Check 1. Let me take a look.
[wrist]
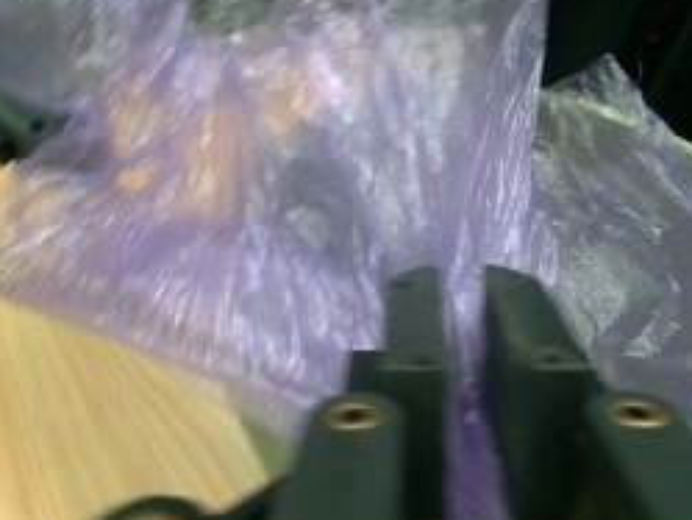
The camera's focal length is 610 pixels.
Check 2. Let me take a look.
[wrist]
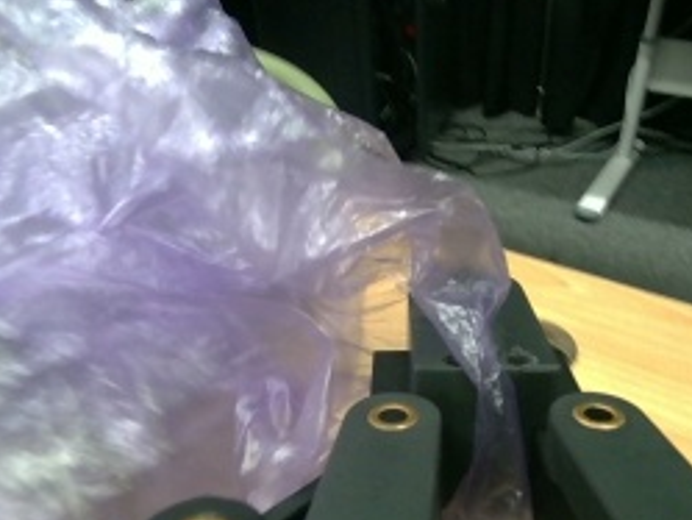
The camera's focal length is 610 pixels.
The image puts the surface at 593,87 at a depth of 76.3 in.
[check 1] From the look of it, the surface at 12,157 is 5.7 in from the camera.
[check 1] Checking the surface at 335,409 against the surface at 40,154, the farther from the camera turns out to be the surface at 40,154.
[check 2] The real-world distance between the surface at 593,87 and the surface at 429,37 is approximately 28.9 in.
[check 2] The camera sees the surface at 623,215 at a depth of 63.4 in.
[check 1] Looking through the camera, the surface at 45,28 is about 6.0 in away.
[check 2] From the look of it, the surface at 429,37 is 60.1 in from the camera.
